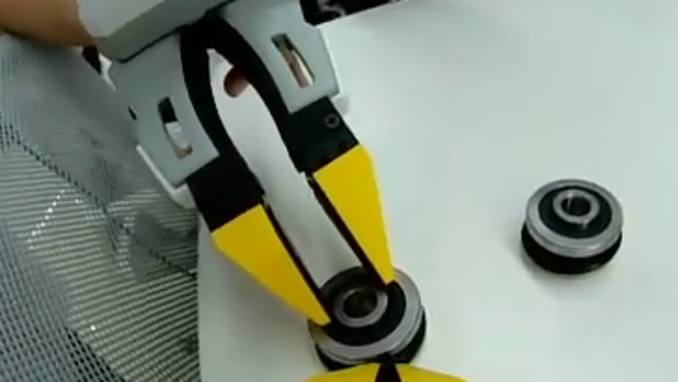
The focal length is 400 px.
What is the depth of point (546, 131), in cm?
22.8
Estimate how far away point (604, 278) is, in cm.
14.0
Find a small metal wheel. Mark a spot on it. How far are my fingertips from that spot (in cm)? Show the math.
Where the fingertips would meet: at (398, 349), depth ≈ 12.5 cm
Small metal wheel: at (377, 323), depth ≈ 12.8 cm
Forward = object depth − fingertip depth = 12.8 − 12.5 = 0.3 cm
Right of the fingertips ≈ -0.7 cm
Down from the fingertips ≈ -0.9 cm
Straight-line distance = √(forward² + right² + down²) = √(0.3² + (-0.7)² + (-0.9)²) = 1.2 cm
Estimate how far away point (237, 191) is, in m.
0.127
